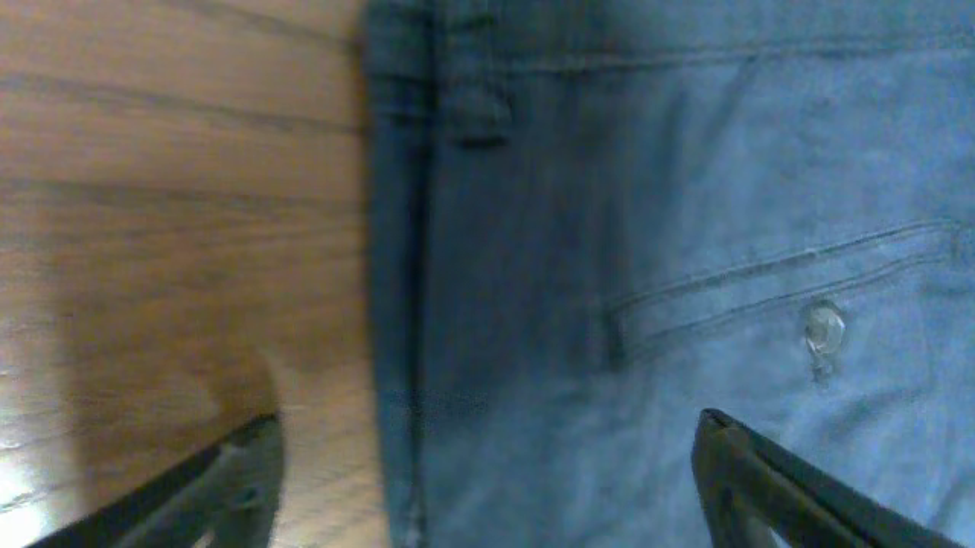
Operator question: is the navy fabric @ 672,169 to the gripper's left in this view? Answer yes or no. no
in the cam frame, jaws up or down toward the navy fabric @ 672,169 up
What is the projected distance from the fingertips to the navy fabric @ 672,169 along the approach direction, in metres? 0.075 metres
